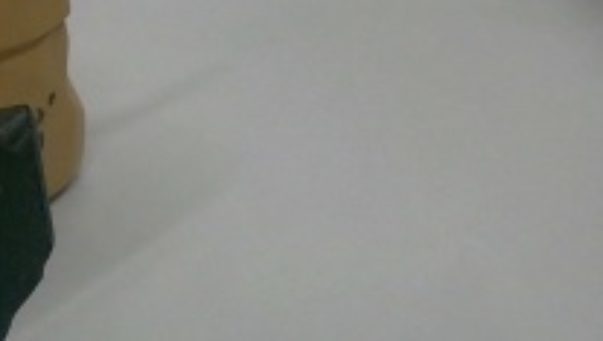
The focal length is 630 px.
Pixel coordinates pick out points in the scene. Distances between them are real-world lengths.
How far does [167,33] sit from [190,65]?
3.4cm

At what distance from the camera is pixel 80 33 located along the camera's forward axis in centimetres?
29.9

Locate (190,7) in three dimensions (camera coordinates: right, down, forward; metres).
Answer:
(-0.060, -0.089, 0.342)

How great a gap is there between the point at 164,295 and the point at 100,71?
133mm

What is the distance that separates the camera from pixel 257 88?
0.279 metres

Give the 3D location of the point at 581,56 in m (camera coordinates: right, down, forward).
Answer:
(0.159, -0.065, 0.358)

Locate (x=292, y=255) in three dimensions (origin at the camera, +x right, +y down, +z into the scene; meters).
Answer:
(-0.003, 0.026, 0.198)

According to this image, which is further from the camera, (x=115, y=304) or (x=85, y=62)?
(x=85, y=62)

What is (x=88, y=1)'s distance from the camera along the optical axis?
0.331m

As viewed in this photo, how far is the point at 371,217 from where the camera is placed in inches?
8.58

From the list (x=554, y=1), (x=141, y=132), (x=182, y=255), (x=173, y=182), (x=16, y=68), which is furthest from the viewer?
(x=554, y=1)

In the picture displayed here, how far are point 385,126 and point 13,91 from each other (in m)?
0.151

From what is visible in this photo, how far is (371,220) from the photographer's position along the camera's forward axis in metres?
0.217

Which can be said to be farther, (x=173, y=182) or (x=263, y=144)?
(x=263, y=144)

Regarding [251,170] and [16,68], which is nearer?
[16,68]

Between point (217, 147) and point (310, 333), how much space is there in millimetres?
91

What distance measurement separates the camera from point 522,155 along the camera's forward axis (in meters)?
0.264

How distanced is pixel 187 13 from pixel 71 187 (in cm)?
15.3

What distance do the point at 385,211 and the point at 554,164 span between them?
0.284 ft

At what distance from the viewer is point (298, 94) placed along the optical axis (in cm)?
28.1

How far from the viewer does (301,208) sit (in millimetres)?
217

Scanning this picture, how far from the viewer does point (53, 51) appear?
0.178 m

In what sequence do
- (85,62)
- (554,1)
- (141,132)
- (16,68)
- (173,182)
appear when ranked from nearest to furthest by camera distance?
(16,68) < (173,182) < (141,132) < (85,62) < (554,1)
